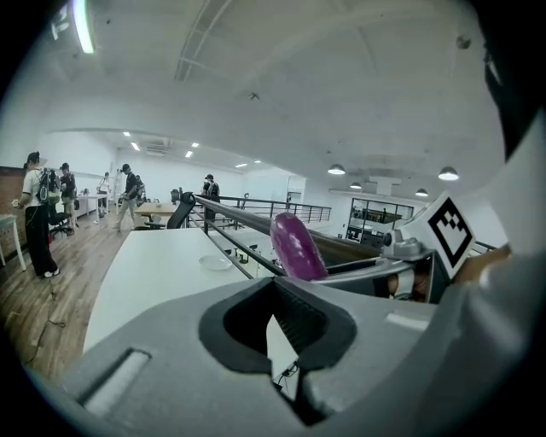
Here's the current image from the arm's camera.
(1) The eggplant seen at (298, 246): more than 0.1 metres from the lens or not?
Solution: Yes.
(2) what is distance between the eggplant seen at (298, 246) and the point at (322, 124)
No need to be exact.
Solution: 4.1 metres.
(3) Is the point at (346, 112) more than 5.8 metres from where the picture was taken?
Solution: No.
(4) In terms of distance from the camera, does the point at (276, 119) exceed the point at (367, 208)?
Solution: No.
(5) Estimate how far from the lens the point at (304, 192) is. No need to be exact.
Solution: 6.0 metres.
(6) Let me know the depth of the point at (343, 224). No need to be exact.
Solution: 7.3 metres.
(7) Of the point at (322, 124) and the point at (249, 215), is the latter farther from the camera?
Solution: No.
(8) How long would a straight line from the point at (343, 224) to the point at (346, 112) be? No need to be exact.
Solution: 6.3 metres.
